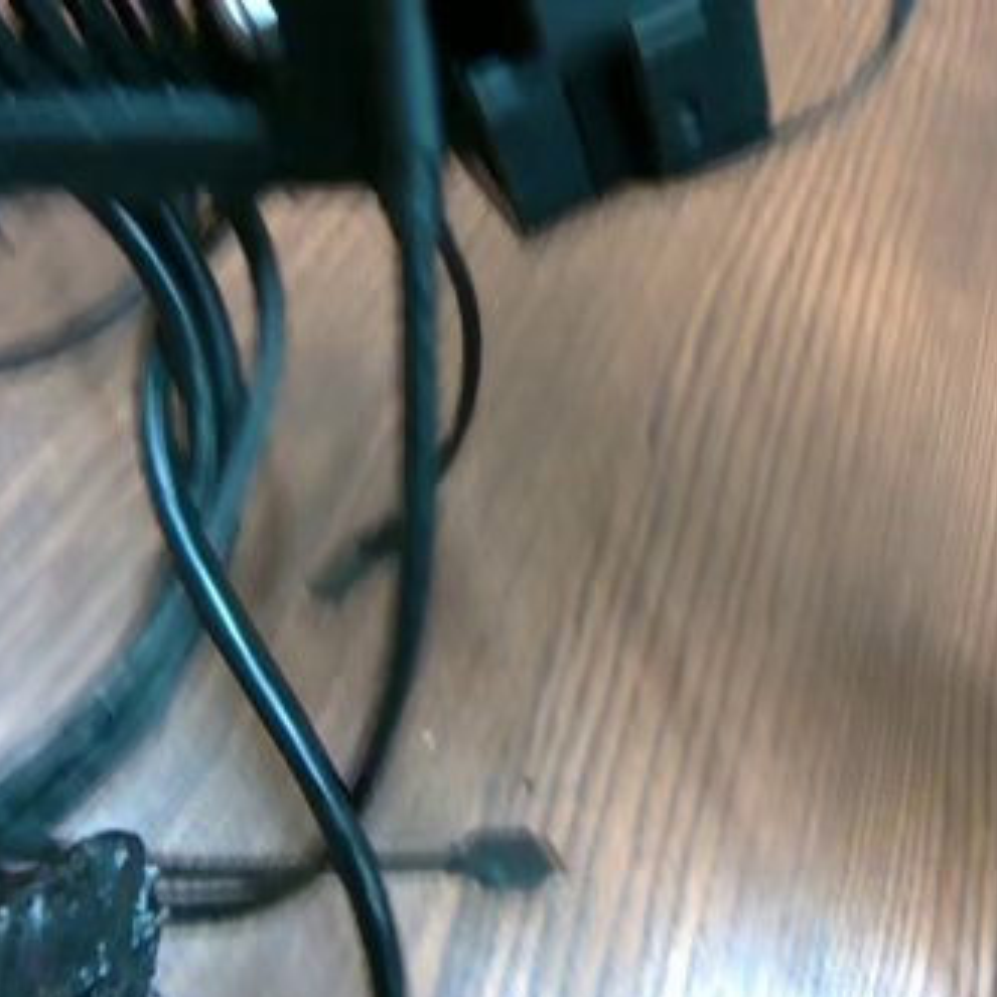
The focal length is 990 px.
### Does the end effector need a leftward or rightward shift to align with the little plug @ (500,862)?
left

### Estimate the camera's range to the little plug @ (500,862). In millimetres, please. Roughly is fine. Number only.
286

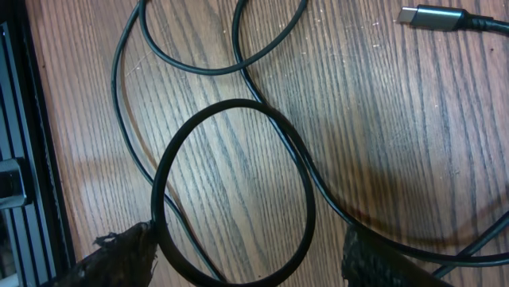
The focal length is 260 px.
### Does the end effector need a leftward or rightward shift to align with the silver plug @ (429,15)?
right

### Estimate the camera's range to the silver plug @ (429,15). In millimetres, please. Roughly is fine. Number only.
135

